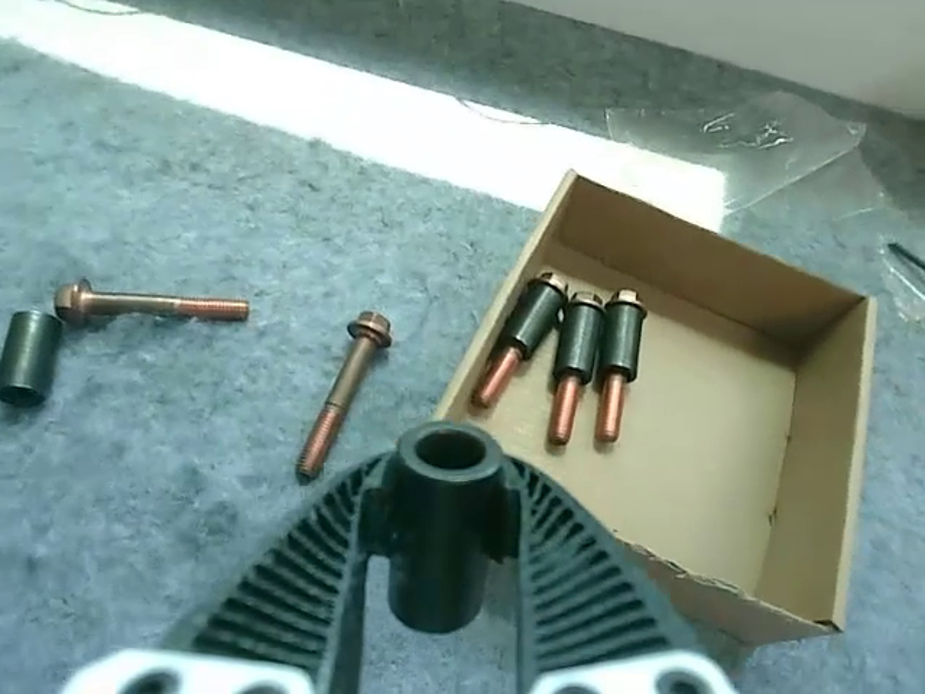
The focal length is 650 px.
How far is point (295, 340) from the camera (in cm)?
29.5
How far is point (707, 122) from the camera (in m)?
0.418
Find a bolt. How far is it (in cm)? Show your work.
Position in the image: (340, 398)
Opposite edges: (297, 477), (379, 314)
Apparent span = √((379 − 297)² + (477 − 314)²) = 182 px
Physical span ≈ 7.7 cm
Depth = focal length × physical span / apparent span = 650 × 7.7 / 182 = 27.5 cm
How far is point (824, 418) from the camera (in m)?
0.283
